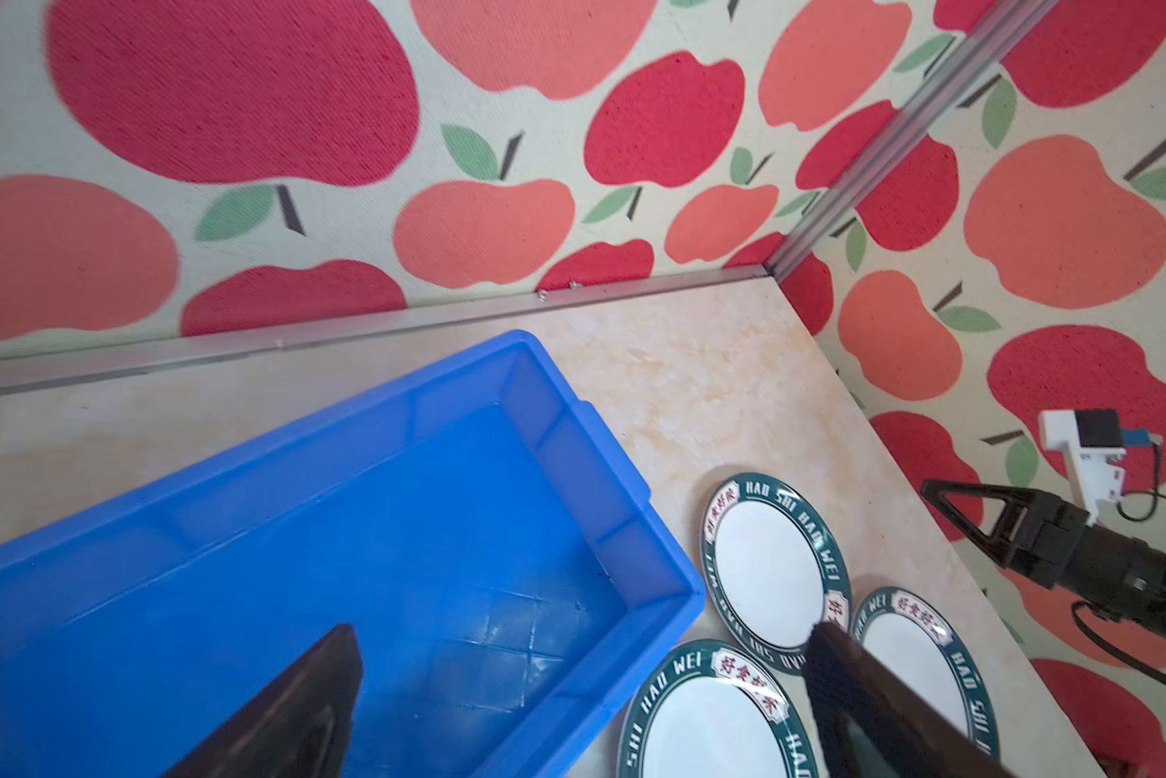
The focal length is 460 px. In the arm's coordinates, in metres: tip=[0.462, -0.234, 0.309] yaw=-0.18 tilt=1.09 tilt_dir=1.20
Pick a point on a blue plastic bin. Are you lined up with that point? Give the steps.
Blue plastic bin: pixel (442, 514)
Spot straight below the gripper: (439, 696)
Offset right in the picture ≈ -0.018 m
Offset up in the picture ≈ 0.118 m
Picture right, in the arm's axes = (cos(yaw), sin(yaw)) = (cos(-0.18), sin(-0.18)) = (0.984, -0.179)
Picture up, in the arm's axes = (-sin(yaw), cos(yaw)) = (0.179, 0.984)
Move = offset right × picture right + offset up × picture up = -0.018 × (0.984, -0.179) + 0.118 × (0.179, 0.984) = (0.003, 0.119) m
Goal = tip + move = (0.462, -0.234) + (0.003, 0.119) = (0.465, -0.115) m
Length of the move = √(0.003² + 0.119²) = 0.119 m
Lined up (within 0.02 m)? 0.119 ≥ 0.02, so no
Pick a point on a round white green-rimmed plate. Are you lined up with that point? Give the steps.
Round white green-rimmed plate: pixel (715, 739)
Spot straight below the gripper: (439, 696)
Offset right in the picture ≈ 0.225 m
Offset up in the picture ≈ -0.028 m
Picture right, in the arm's axes = (cos(yaw), sin(yaw)) = (cos(-0.18), sin(-0.18)) = (0.984, -0.179)
Picture up, in the arm's axes = (-sin(yaw), cos(yaw)) = (0.179, 0.984)
Move = offset right × picture right + offset up × picture up = 0.225 × (0.984, -0.179) + (-0.028) × (0.179, 0.984) = (0.216, -0.068) m
Goal = tip + move = (0.462, -0.234) + (0.216, -0.068) = (0.678, -0.302) m
Length of the move = √(0.216² + (-0.068)²) = 0.226 m
Lined up (within 0.02 m)? 0.226 ≥ 0.02, so no
